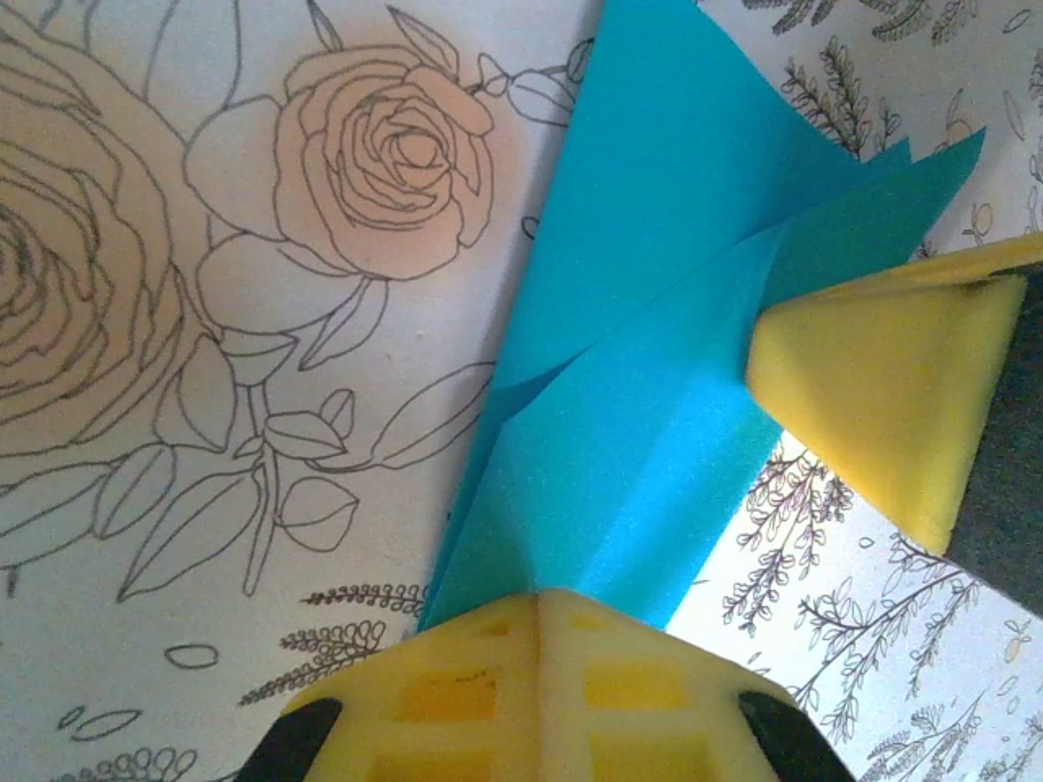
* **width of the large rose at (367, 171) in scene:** 24 millimetres
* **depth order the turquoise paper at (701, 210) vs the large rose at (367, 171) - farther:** the turquoise paper
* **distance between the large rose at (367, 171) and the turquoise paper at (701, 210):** 50 millimetres
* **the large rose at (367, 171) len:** 34 millimetres
